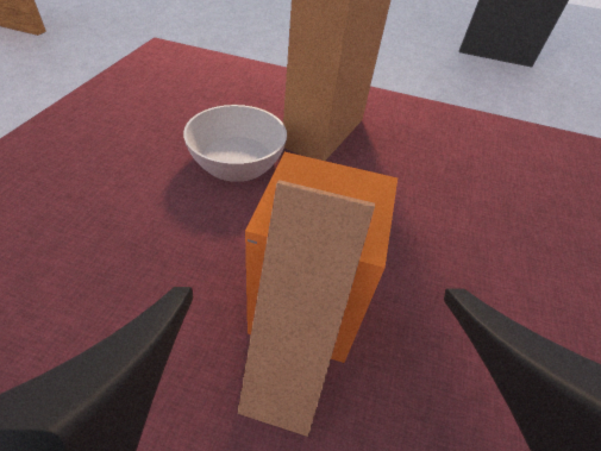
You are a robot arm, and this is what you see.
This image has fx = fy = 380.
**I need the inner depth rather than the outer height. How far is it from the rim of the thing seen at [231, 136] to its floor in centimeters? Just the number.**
3.6

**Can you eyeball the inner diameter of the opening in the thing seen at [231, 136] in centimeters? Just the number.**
11.4

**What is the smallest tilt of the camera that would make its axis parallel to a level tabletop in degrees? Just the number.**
47

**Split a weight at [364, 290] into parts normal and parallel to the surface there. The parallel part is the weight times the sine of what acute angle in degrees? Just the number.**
90

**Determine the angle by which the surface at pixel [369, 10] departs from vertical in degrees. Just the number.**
0

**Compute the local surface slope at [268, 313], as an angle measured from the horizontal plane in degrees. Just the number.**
66

